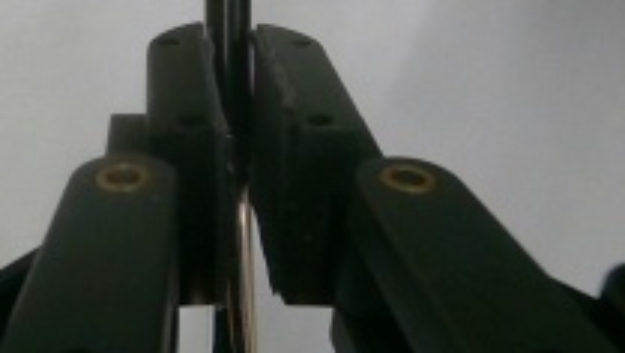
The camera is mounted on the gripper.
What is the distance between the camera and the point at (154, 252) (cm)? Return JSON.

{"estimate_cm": 6.6}

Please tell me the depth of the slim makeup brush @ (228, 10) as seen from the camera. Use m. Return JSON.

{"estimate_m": 0.109}

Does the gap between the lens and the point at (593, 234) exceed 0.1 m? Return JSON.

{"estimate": true}

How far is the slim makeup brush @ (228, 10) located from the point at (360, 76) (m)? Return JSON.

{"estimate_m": 0.098}

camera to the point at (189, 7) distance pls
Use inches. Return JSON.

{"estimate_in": 7.6}

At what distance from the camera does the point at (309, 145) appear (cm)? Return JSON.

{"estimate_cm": 8.5}

